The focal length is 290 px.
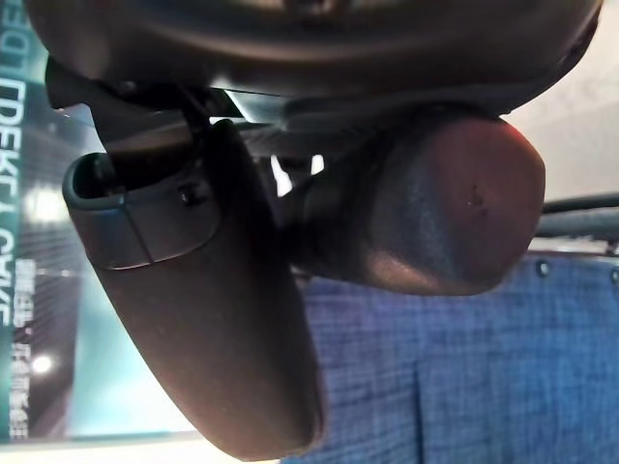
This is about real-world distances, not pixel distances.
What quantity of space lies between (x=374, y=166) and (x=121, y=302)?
0.062 m

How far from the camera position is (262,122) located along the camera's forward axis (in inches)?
2.65

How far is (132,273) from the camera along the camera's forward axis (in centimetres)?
6.2

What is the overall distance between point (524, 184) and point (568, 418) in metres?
0.340

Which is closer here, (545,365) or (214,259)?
(214,259)

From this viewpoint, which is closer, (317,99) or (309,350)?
(317,99)

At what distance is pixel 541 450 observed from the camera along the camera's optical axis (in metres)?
0.247

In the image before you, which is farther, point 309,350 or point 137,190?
point 309,350

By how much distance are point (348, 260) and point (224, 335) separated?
35 mm

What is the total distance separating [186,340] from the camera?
2.76 inches

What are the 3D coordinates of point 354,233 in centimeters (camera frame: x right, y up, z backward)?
(1.0, 0.2, -6.2)

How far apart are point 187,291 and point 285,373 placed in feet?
0.118

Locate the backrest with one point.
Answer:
[465,367]

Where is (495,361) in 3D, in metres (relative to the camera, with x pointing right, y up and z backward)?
(0.164, -0.104, -0.254)

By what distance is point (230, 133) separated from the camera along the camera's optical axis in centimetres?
6.2

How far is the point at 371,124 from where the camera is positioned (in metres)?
0.060

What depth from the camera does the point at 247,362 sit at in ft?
0.242

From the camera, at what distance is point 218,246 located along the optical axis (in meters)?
0.061
